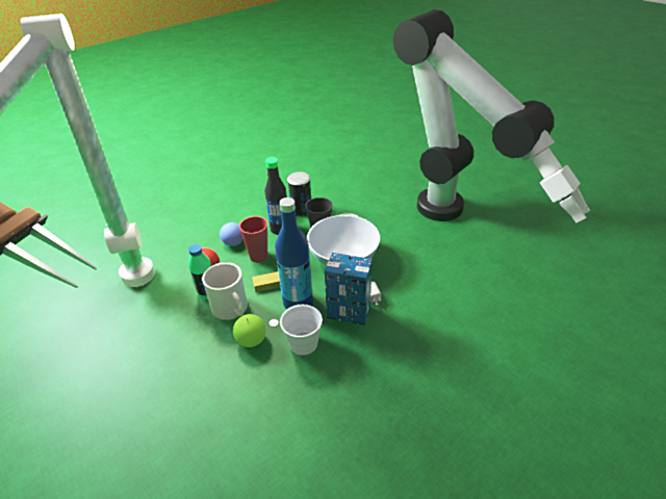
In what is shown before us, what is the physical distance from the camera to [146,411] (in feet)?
3.147

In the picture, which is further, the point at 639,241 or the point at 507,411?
the point at 639,241

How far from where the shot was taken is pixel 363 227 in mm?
1304

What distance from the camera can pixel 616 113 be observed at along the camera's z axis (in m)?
1.902

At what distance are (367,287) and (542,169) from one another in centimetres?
52.4

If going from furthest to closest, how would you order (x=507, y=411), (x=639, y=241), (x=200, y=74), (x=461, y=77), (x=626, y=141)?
(x=200, y=74)
(x=626, y=141)
(x=639, y=241)
(x=461, y=77)
(x=507, y=411)

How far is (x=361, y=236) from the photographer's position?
1.312 metres

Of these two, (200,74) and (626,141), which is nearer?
(626,141)

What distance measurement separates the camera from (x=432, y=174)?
132.9cm

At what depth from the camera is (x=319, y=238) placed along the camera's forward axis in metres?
1.302

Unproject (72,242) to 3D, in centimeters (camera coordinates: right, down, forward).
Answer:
(-75.8, -2.0, 137.6)

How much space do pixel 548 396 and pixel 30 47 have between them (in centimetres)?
120.2

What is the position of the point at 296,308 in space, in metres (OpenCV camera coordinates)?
(-0.082, 0.131, 1.057)

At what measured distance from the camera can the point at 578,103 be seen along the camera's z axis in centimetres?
198.4

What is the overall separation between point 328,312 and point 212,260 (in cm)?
33.5

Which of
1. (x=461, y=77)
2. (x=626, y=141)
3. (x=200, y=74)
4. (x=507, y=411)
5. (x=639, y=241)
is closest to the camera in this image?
(x=507, y=411)

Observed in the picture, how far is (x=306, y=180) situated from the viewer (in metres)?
1.369

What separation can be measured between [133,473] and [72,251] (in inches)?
16.49

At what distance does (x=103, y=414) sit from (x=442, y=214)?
39.11 inches

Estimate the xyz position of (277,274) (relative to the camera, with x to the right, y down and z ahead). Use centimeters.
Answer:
(-14.3, 6.6, 121.8)

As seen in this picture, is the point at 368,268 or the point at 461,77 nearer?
the point at 368,268

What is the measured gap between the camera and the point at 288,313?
1051mm

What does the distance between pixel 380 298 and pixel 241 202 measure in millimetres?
599
